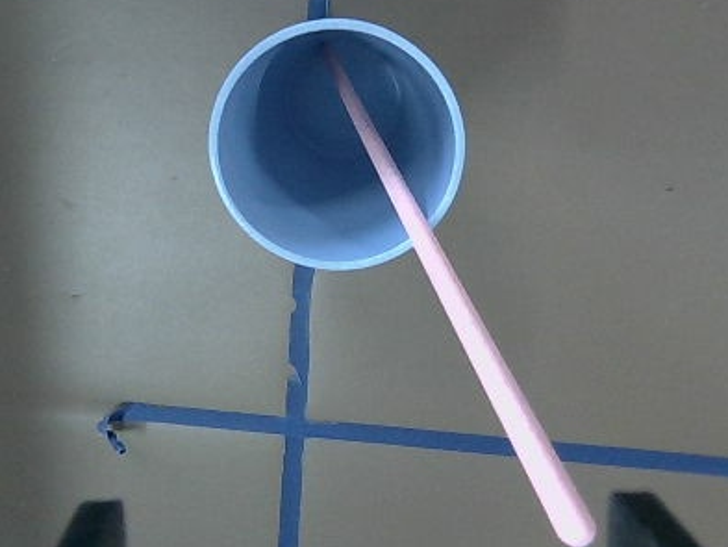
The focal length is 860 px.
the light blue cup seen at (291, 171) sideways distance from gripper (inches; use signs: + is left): +0.6
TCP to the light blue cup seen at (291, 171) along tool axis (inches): 7.4
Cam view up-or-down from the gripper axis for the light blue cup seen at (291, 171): up
